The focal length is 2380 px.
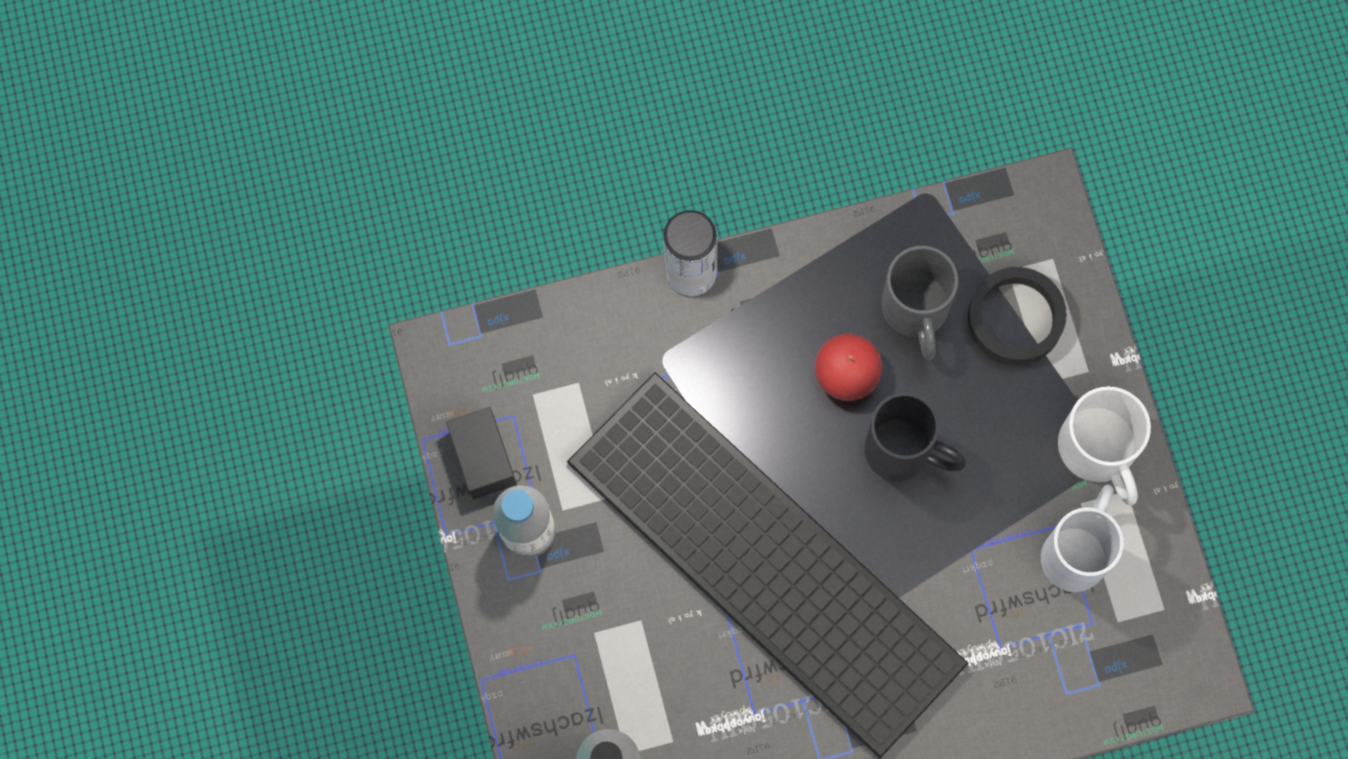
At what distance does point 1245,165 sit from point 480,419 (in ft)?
4.994

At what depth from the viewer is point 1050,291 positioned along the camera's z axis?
2.443 m

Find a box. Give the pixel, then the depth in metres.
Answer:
[481,453], 2.392 metres

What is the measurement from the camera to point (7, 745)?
129.68 inches

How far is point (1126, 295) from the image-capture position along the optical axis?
3.422m

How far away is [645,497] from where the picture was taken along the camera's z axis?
2409 mm

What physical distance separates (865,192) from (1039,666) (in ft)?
4.035

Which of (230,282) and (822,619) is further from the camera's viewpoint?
(230,282)

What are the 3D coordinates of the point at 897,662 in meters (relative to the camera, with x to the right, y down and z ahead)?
(0.222, 0.281, 2.361)

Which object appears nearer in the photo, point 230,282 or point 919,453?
point 919,453

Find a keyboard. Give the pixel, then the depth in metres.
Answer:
(768, 564), 2.390 metres

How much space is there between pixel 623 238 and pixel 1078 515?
126.3 centimetres

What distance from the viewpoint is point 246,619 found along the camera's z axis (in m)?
3.331

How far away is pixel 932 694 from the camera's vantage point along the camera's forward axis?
2356mm

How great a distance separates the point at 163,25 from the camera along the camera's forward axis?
11.647ft

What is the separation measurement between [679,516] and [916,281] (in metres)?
0.351

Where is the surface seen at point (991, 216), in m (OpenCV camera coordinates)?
(0.332, -0.171, 2.490)

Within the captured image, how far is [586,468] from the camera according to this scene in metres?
2.418
